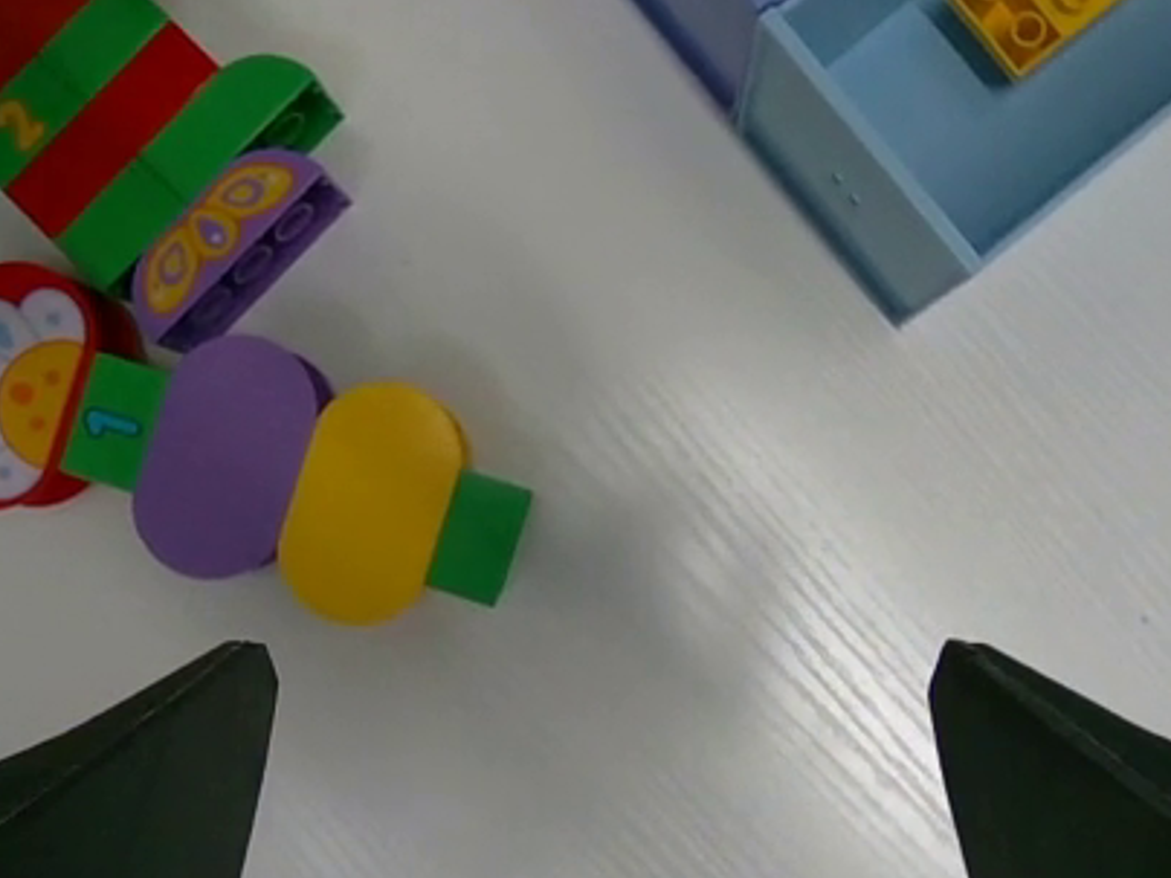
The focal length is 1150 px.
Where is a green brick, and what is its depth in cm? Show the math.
Position in the image: (114, 427)
Edge pixels: (96, 483), (132, 364)
Size in the image = √((132 - 96)² + (483 - 364)²) = 124 px
True size ≈ 3.1 cm
Distance from the camera = focal length · true size / size in the image = 1150 · 3.1 / 124 = 28.8 cm
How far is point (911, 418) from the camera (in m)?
0.320
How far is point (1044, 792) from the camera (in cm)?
11.1
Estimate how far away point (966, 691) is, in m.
0.135
